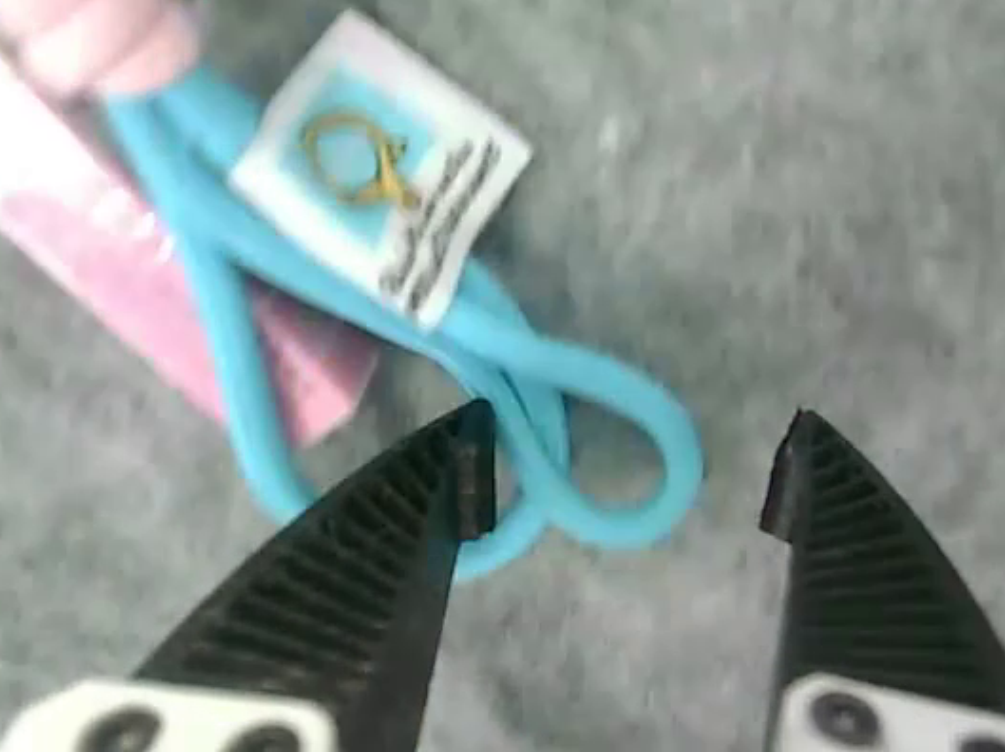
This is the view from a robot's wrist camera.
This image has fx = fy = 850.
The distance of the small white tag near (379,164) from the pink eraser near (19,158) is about 41 millimetres.
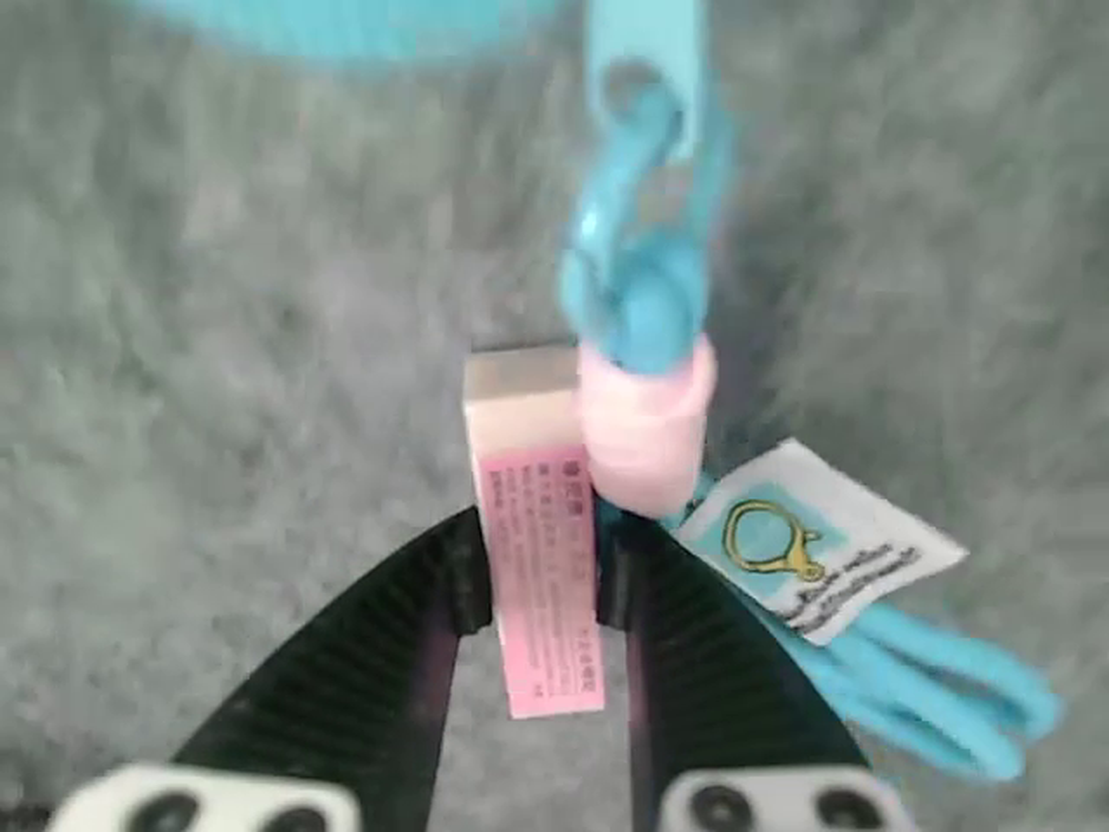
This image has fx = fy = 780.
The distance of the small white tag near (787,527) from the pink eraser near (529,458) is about 44 millimetres.
